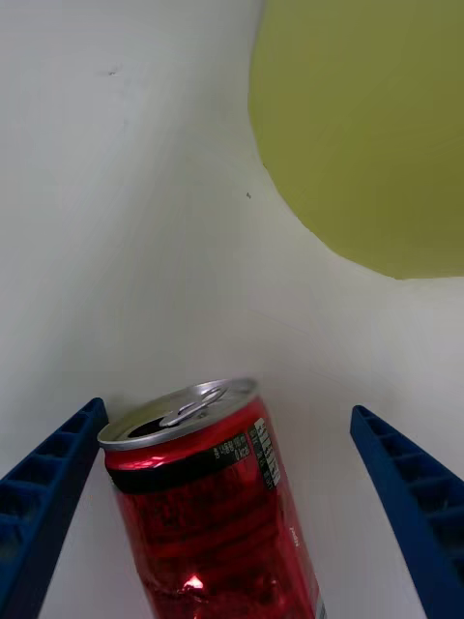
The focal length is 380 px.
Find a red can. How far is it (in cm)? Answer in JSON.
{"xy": [209, 513], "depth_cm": 9.5}
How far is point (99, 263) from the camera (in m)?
0.14
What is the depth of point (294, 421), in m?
0.16
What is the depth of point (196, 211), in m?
0.15
